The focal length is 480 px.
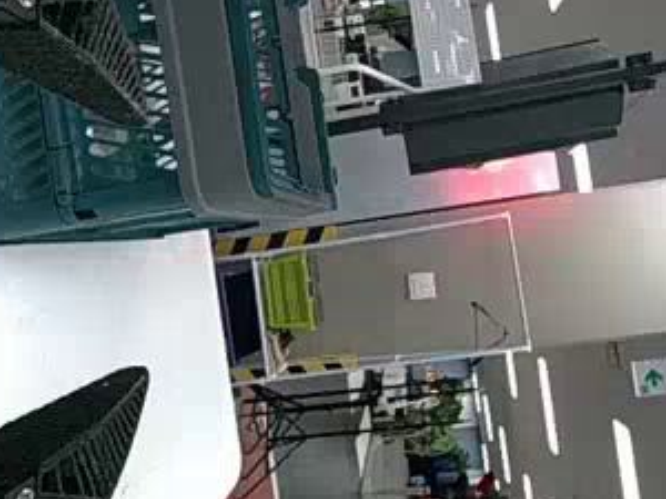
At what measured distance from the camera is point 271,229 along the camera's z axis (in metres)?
2.524

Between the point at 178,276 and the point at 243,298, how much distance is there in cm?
151.2

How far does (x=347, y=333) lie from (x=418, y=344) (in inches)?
13.58

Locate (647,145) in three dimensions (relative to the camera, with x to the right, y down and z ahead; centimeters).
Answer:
(196.6, -65.4, 295.8)

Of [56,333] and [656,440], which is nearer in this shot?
[56,333]

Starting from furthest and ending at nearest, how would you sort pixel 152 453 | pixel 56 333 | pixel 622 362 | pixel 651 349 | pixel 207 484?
1. pixel 622 362
2. pixel 651 349
3. pixel 207 484
4. pixel 152 453
5. pixel 56 333

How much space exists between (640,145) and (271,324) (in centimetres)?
262.0

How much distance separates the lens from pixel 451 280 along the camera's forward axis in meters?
2.279

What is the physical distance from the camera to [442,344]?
228.1 cm

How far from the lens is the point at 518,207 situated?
223.6cm

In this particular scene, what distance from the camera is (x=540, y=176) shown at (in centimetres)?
222.8

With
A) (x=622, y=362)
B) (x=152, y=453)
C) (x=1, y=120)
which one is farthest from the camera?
(x=622, y=362)

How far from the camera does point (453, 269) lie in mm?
2279

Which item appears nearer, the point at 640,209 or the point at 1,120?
the point at 1,120

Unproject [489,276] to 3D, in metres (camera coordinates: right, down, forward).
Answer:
(0.734, 0.125, 2.251)

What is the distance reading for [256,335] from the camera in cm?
219.0

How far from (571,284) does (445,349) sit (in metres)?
0.650

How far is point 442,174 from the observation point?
2300 millimetres

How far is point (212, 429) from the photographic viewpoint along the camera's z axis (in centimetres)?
73.0

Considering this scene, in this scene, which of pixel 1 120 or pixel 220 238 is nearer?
pixel 1 120

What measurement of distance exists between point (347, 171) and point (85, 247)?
6.317 feet

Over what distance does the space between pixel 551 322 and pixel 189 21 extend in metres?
2.253

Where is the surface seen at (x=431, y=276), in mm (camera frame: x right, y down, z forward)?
(471, 127, 2295)
